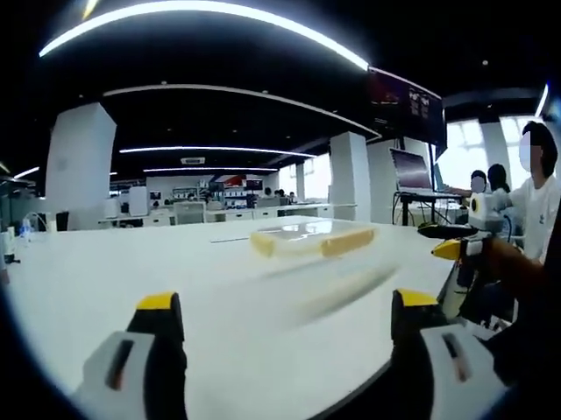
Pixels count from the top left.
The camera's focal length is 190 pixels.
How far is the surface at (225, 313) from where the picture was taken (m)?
Somewhere near 0.19 m.
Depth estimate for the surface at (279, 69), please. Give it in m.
Estimated at 2.17 m.
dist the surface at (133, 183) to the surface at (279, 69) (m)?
I get 5.07 m.
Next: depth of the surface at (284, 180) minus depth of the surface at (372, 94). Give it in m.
It's 5.24 m deeper.
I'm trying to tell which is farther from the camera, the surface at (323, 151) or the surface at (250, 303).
The surface at (323, 151) sits farther back.
